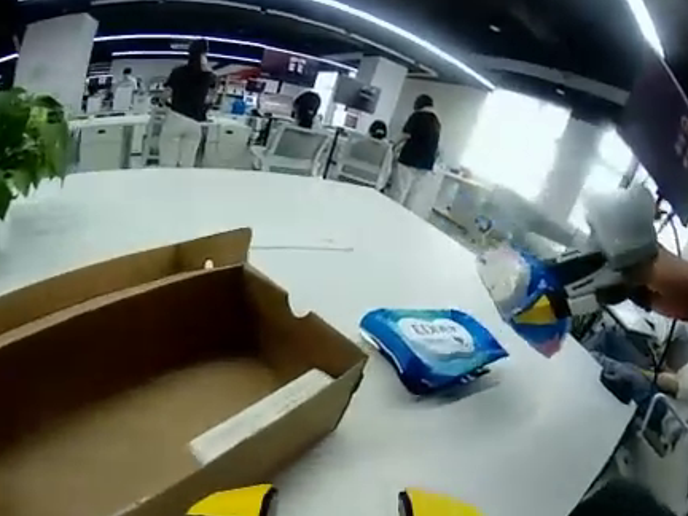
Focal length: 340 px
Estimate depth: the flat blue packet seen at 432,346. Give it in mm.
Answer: Somewhere near 357 millimeters.
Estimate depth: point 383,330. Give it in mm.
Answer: Somewhere near 365 millimeters.
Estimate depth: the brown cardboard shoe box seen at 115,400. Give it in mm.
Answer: Somewhere near 219 millimeters.
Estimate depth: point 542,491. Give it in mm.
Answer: Somewhere near 244 millimeters.
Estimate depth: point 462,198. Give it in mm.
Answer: Somewhere near 4171 millimeters.
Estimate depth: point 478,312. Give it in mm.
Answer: Somewhere near 577 millimeters.
